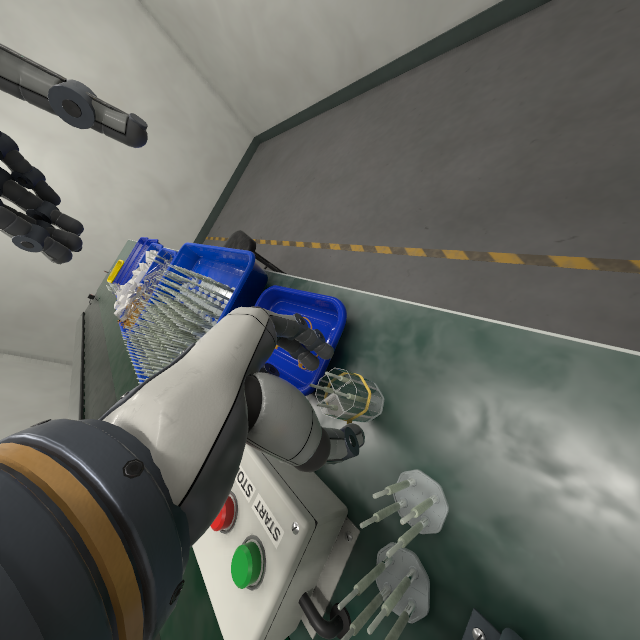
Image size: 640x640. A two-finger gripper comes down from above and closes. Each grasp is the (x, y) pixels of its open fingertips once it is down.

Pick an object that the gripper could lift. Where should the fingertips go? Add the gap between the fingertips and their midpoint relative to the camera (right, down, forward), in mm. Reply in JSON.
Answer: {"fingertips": [[378, 469], [428, 562]], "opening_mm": 48, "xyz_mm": [49, 116, 144]}

